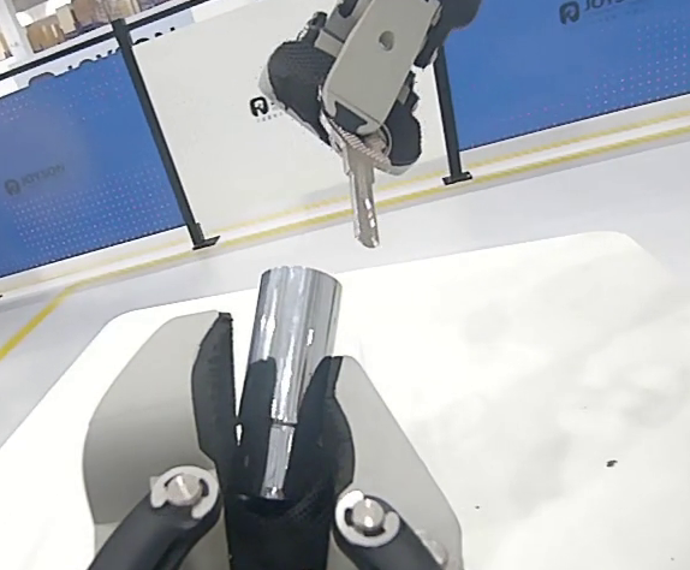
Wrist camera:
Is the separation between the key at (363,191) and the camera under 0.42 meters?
Yes.
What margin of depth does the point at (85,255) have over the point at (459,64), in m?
About 0.56 meters.
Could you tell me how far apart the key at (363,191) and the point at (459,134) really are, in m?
About 2.99 meters.
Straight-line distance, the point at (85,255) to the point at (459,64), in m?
About 2.34 meters.
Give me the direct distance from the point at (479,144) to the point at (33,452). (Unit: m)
About 2.88 meters.
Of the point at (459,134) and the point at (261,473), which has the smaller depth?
The point at (261,473).
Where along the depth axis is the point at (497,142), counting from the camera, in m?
About 3.09 meters.
